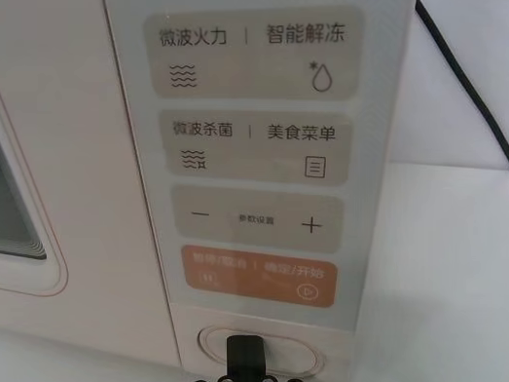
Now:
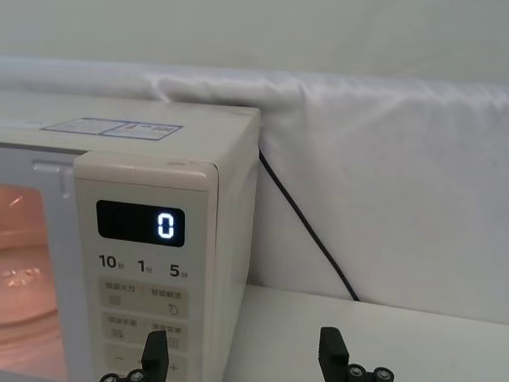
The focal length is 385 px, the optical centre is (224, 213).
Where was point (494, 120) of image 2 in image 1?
out of view
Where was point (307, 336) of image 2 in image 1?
[457, 218]
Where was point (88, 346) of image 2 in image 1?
[141, 195]
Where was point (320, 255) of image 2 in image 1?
[468, 107]
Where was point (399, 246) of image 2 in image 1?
out of view
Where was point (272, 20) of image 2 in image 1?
out of view
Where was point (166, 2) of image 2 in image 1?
out of view
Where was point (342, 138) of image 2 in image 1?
out of view
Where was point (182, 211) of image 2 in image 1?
out of view
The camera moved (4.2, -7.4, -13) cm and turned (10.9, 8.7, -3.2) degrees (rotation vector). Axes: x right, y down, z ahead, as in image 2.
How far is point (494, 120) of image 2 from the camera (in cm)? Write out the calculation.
In image 1: out of view, so can't triangulate
Estimated depth ~ 42.1 cm
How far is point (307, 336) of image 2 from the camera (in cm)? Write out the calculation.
In image 1: (457, 218)
Lens distortion: small
With the camera's turn undone = (457, 218) rotated by (-10.9, -8.7, 3.2) degrees = (385, 300)
Disparity in x = 385 - 307 = 78 px
Pixels from centre = 385 - 224 = 161 px
Depth = (focal length * move right - pixels from centre * move ahead) / disparity = (385 * 4.2 - 161 * (-13)) / 78 = (1617 - (-2093)) / 78 = 3710 / 78 = 47.6 cm
